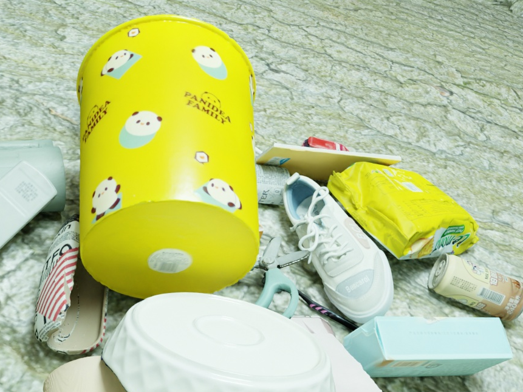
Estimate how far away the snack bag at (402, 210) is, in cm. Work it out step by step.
Edge pixels: (354, 163), (458, 254)
Real size ~ 20.5 cm
Size in the image = sqrt((458 - 354)**2 + (254 - 163)**2) = 138 px
Focal length ~ 560 px
Distance from the camera = focal length * real size / size in the image = 560 * 20.5 / 138 = 83.2 cm
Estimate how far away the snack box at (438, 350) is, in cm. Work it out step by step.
Edge pixels: (344, 345), (510, 345)
Real size ~ 19.2 cm
Size in the image = 510 - 344 = 166 px
Distance from the camera = focal length * real size / size in the image = 560 * 19.2 / 166 = 64.8 cm
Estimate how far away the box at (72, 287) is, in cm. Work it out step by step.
Edge pixels: (78, 215), (64, 354)
Real size ~ 15.3 cm
Size in the image = sqrt((78 - 64)**2 + (354 - 215)**2) = 140 px
Distance from the camera = focal length * real size / size in the image = 560 * 15.3 / 140 = 61.2 cm
